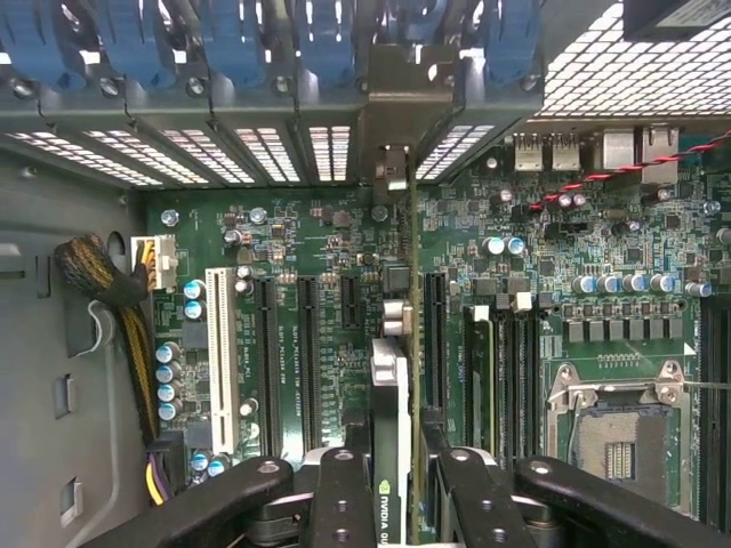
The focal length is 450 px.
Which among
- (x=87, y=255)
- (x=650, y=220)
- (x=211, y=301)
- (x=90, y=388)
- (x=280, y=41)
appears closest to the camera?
(x=280, y=41)

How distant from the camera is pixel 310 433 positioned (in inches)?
8.66

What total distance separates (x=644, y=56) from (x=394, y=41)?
0.08 meters

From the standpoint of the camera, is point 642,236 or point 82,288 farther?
point 642,236

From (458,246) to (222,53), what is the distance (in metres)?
0.15

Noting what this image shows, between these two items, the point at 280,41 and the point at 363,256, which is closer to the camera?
the point at 280,41

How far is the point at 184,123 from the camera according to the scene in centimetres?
11.8

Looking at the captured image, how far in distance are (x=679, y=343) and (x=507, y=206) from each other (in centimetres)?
11.5

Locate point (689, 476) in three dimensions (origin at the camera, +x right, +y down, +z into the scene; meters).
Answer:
(0.170, 0.103, 0.233)

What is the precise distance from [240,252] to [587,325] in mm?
176

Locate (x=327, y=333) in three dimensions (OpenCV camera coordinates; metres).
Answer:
(-0.018, 0.026, 0.220)

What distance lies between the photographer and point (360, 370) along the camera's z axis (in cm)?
22.1

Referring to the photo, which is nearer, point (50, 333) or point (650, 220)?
point (50, 333)

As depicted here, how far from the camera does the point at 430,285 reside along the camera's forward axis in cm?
21.9

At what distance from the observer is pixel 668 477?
0.23 metres

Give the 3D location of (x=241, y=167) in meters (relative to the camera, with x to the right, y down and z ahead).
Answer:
(-0.047, -0.043, 0.171)

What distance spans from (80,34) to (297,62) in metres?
0.05

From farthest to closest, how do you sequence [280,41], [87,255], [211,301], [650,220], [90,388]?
[650,220]
[211,301]
[90,388]
[87,255]
[280,41]

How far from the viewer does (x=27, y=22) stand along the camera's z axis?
90mm

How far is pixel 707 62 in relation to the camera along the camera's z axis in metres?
0.14

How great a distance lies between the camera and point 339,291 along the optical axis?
0.721ft

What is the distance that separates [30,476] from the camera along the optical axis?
0.14 meters
